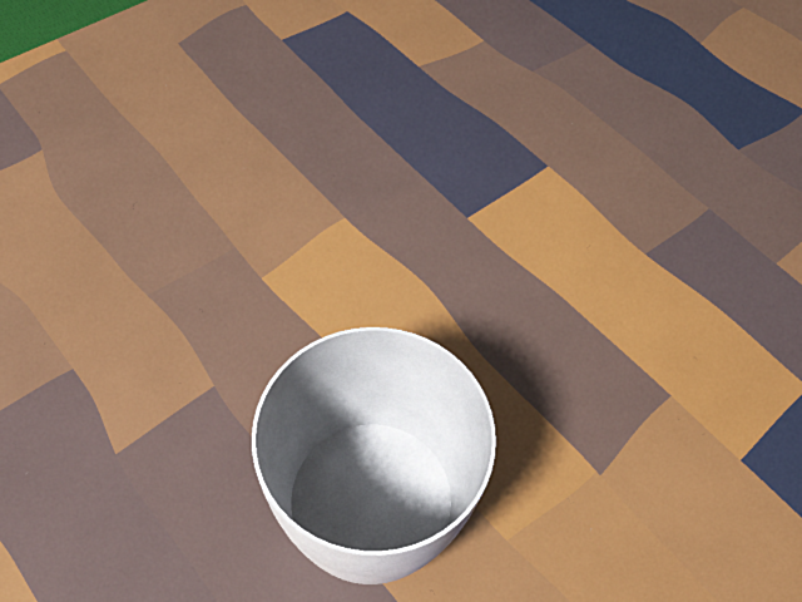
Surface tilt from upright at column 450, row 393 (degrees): 4
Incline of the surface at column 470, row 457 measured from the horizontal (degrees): 84
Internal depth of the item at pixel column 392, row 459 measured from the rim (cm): 7.7
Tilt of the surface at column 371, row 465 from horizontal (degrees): 0
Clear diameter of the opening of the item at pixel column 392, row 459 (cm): 9.0
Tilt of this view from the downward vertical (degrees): 33
